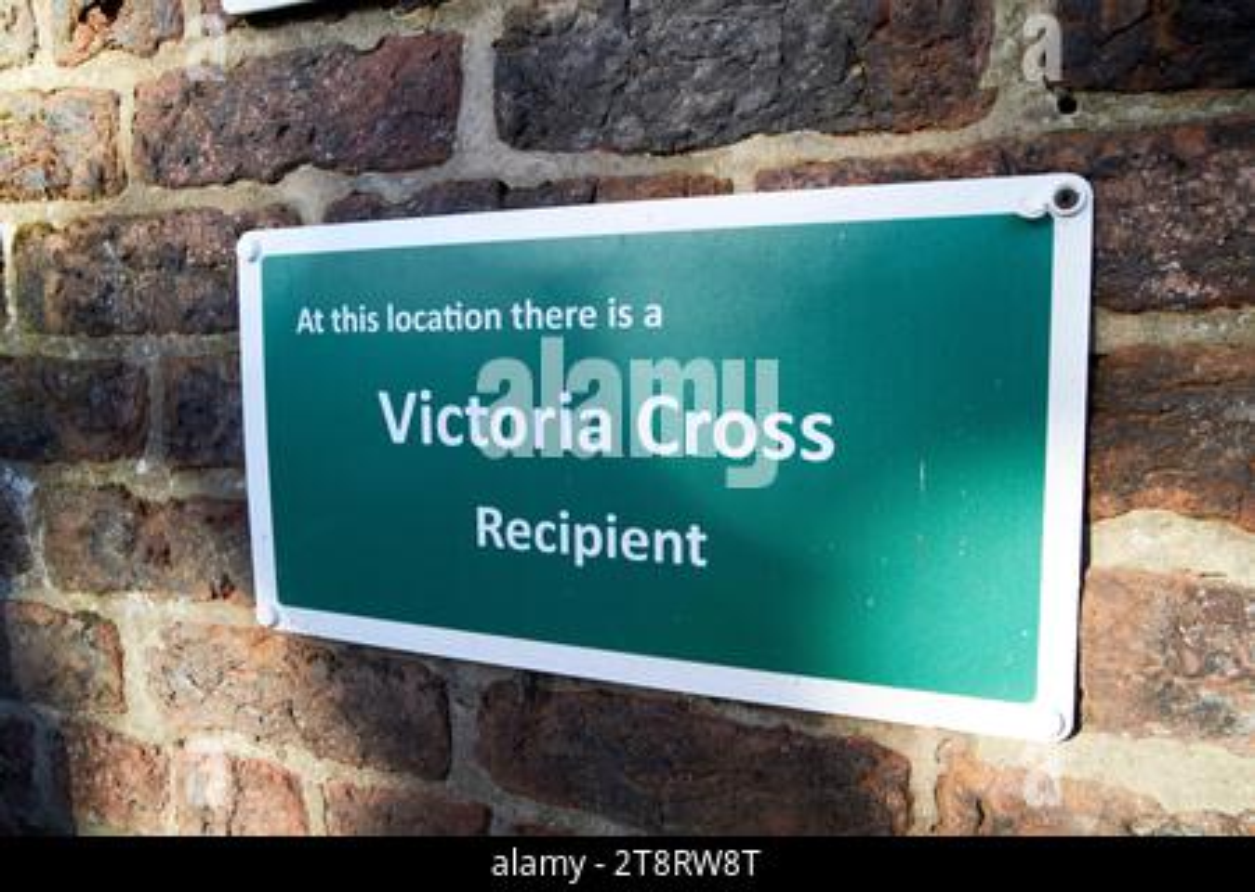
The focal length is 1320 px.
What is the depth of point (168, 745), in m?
0.655
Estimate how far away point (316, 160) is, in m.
0.576
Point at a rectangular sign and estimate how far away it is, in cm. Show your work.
Location: (693, 441)
Edge pixels: (249, 416), (1077, 466)
Apparent size = √((1077 - 249)² + (466 - 416)²) = 830 px
Actual size ≈ 32.2 cm
Depth = focal length × actual size / apparent size = 1320 × 32.2 / 830 = 51.2 cm
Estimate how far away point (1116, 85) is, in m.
0.458
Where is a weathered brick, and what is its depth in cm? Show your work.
Location: (684, 765)
Edge pixels: (483, 731), (907, 804)
Apparent size = √((907 - 483)² + (804 - 731)²) = 430 px
Actual size ≈ 18.0 cm
Depth = focal length × actual size / apparent size = 1320 × 18.0 / 430 = 55.3 cm
